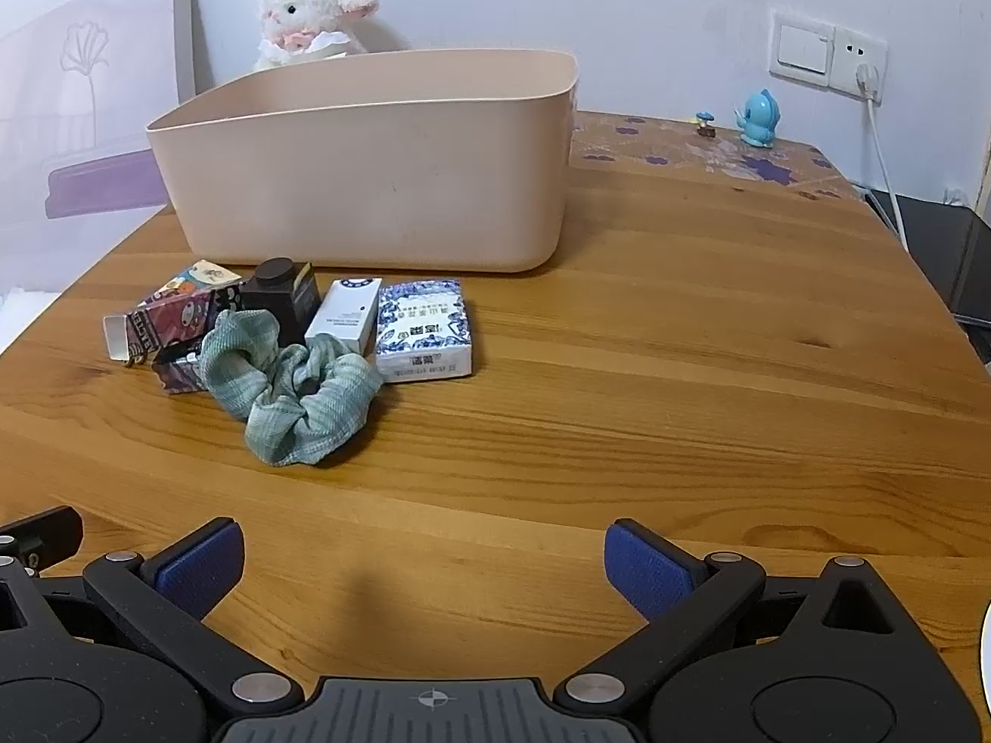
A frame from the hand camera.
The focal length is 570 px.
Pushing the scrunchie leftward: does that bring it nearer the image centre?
no
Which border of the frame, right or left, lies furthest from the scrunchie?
right
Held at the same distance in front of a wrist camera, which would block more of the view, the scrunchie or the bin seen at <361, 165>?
the bin
